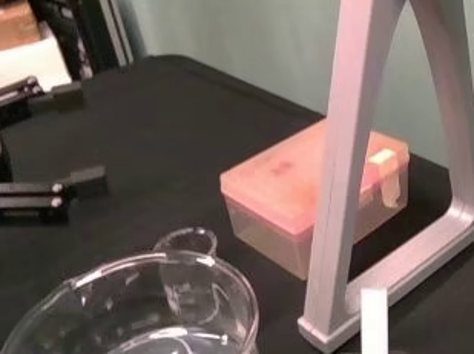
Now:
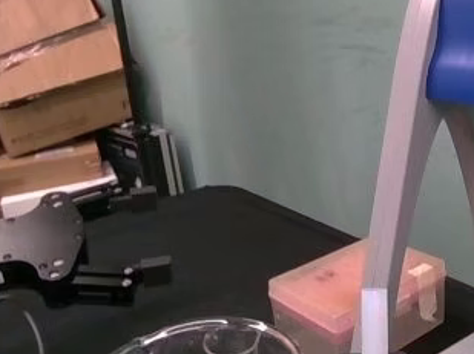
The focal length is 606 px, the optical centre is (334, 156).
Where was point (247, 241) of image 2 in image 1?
[197, 120]
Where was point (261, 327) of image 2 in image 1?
[208, 261]
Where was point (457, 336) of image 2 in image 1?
[422, 224]
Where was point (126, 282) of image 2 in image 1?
[56, 202]
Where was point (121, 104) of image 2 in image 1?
out of view
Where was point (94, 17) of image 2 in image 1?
out of view
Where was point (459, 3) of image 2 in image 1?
out of view
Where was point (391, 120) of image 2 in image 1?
[346, 6]
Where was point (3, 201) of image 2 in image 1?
out of view
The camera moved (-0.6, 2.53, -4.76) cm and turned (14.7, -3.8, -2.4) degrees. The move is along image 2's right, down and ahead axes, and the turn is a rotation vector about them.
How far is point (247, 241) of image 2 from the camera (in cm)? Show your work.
Match in image 1: (197, 120)
Lens distortion: small
Corrected for the turn = (197, 120) rotated by (-14.7, 3.8, 2.4) degrees = (235, 272)
Parallax in y = 272 - 241 = 31 px
Pixels from centre = 272 - 156 = 116 px
Depth = (focal length * move down - pixels from centre * move ahead) / parallax = (606 * 2.53 - 116 * (-4.76)) / 31 = (1533.18 - (-552.16)) / 31 = 2085.34 / 31 = 67.3 cm
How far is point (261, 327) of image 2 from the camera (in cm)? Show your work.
Match in image 1: (208, 261)
Lens distortion: small
Corrected for the turn = (208, 261) rotated by (-14.7, 3.8, 2.4) degrees = (233, 425)
Parallax in y = 425 - 327 = 98 px
Pixels from centre = 425 - 156 = 269 px
Depth = (focal length * move down - pixels from centre * move ahead) / parallax = (606 * 2.53 - 269 * (-4.76)) / 98 = (1533.18 - (-1280.44)) / 98 = 2813.62 / 98 = 28.7 cm
